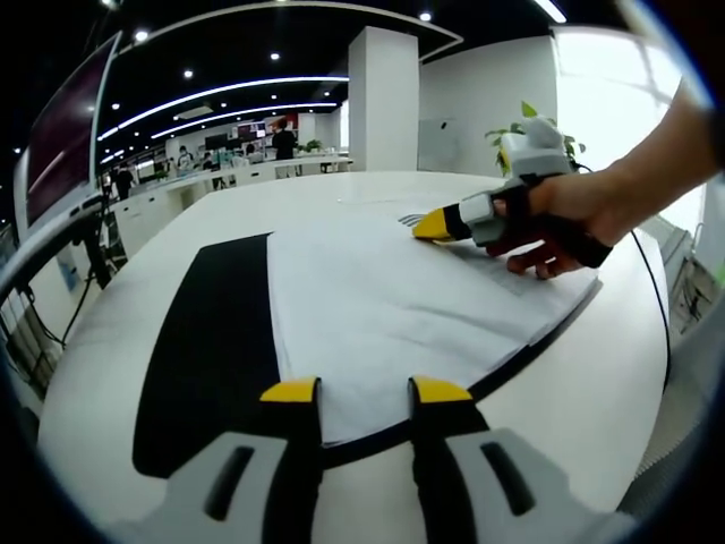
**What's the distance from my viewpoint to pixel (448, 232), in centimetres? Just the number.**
22.6

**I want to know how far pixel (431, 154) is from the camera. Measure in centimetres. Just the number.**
323.8

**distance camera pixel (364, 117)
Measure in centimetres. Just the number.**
237.8

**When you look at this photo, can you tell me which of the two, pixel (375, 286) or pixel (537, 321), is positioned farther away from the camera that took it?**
pixel (375, 286)

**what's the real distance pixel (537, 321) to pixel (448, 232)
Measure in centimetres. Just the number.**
12.2

